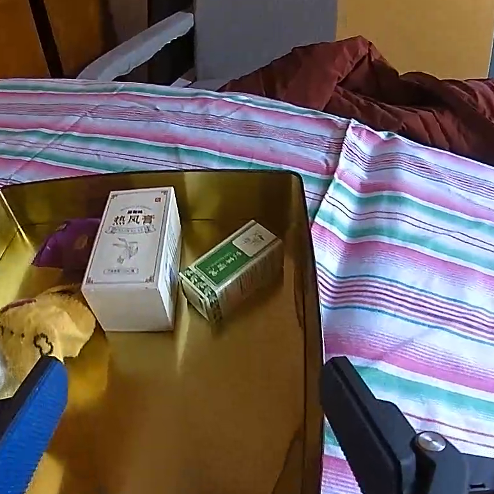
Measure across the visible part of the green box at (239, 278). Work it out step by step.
True span ≈ 4.4 cm
Edges: (216, 246), (252, 296)
Apparent span = √((252 - 216)² + (296 - 246)²) = 62 px
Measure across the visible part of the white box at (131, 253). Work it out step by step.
True span ≈ 10.7 cm
Edges: (128, 332), (134, 189)
Apparent span = √((134 - 128)² + (332 - 189)²) = 143 px
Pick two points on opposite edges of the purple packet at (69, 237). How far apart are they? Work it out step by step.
True span ≈ 4.5 cm
Edges: (57, 268), (77, 218)
Apparent span = √((77 - 57)² + (268 - 218)²) = 54 px
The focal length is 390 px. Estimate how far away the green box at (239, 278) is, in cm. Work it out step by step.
Depth = focal length · true span / apparent span = 390 · 4.4 / 62 = 27.7 cm
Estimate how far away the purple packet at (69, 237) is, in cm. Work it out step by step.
Depth = focal length · true span / apparent span = 390 · 4.5 / 54 = 32.5 cm
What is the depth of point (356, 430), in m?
0.082
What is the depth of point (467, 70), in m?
0.658
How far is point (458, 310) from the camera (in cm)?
24.7
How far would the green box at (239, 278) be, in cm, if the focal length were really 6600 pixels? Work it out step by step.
Depth = focal length · true span / apparent span = 6600 · 4.4 / 62 = 468.4 cm
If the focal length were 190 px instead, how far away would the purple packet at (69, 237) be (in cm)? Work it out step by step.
Depth = focal length · true span / apparent span = 190 · 4.5 / 54 = 15.8 cm
